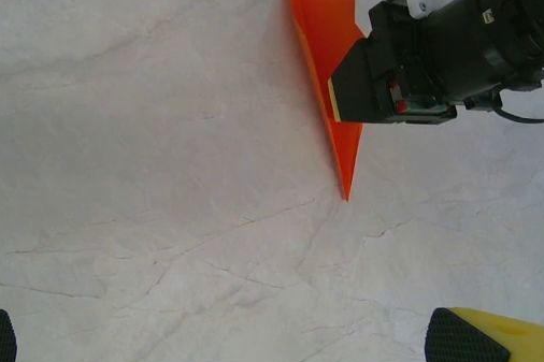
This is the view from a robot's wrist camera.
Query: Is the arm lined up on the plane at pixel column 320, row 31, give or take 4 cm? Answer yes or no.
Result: no
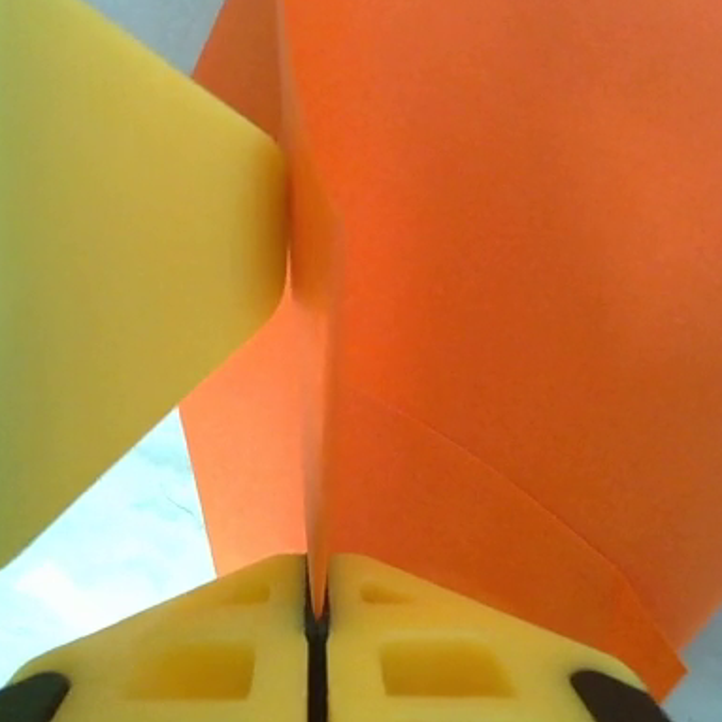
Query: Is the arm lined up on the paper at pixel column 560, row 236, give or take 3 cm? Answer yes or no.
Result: no
